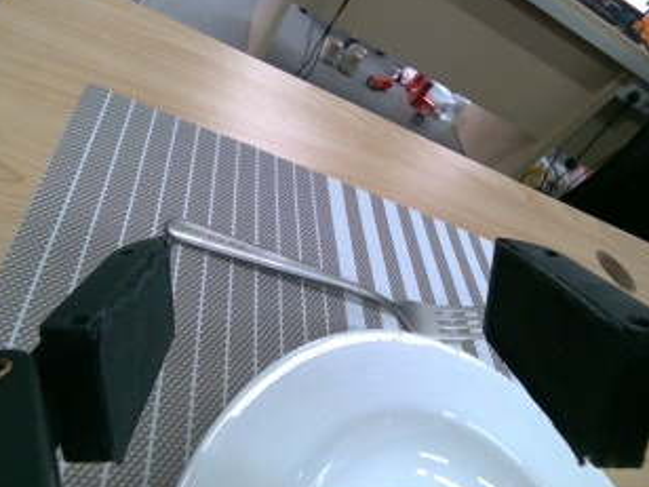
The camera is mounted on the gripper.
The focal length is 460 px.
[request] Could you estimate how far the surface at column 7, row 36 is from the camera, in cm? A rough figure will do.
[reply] 23 cm
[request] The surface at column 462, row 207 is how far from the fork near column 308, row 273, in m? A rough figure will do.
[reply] 0.20 m
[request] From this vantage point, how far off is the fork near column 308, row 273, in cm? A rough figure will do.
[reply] 23 cm
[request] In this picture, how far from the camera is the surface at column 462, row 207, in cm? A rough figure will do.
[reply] 38 cm
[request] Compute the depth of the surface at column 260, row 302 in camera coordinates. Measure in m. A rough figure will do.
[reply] 0.21 m
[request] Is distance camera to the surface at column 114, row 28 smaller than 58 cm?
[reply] yes
